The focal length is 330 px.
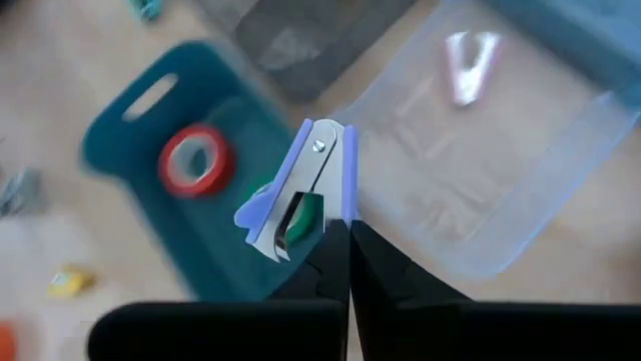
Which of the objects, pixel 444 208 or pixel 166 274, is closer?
pixel 444 208

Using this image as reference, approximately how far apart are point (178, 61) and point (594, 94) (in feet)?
1.085

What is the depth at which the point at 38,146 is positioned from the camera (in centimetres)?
37.0

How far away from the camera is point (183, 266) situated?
26.3 cm

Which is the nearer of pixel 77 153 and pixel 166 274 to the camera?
pixel 166 274

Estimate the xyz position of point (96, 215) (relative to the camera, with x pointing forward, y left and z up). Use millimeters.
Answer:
(338, 233, -37)

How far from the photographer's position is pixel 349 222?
4.16 inches

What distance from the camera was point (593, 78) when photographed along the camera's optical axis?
0.251m

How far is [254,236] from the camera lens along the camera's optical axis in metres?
0.124

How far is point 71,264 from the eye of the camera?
335 mm

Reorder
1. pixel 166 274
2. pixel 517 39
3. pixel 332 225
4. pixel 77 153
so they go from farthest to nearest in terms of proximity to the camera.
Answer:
pixel 77 153 > pixel 166 274 > pixel 517 39 > pixel 332 225

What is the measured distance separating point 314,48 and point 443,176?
0.558ft

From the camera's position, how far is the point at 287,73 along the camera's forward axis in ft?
1.038

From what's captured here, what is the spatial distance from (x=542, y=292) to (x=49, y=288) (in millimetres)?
458

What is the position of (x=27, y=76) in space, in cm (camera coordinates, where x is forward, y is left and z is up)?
(39.2, 35.4, 12.5)

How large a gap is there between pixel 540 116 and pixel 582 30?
0.210ft

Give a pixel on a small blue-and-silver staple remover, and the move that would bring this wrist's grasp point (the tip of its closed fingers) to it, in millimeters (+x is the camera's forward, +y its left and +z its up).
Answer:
(299, 191), offset (13, 18, 14)

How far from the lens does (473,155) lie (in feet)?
0.878
